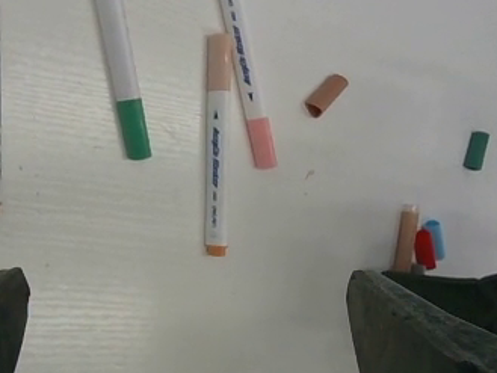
**Question:** what's the side-to-side gap from the fingers to the brown cap near (327, 95)
**Answer:** 7.9 cm to the right

**Question:** In a straight line, how far is the green cap near (476, 148) from the fingertips?
**Answer:** 39.2 cm

**Question:** Along the gripper's forward direction, how far do the fingertips have left to the brown cap near (327, 95)?
**Answer:** 20.8 cm

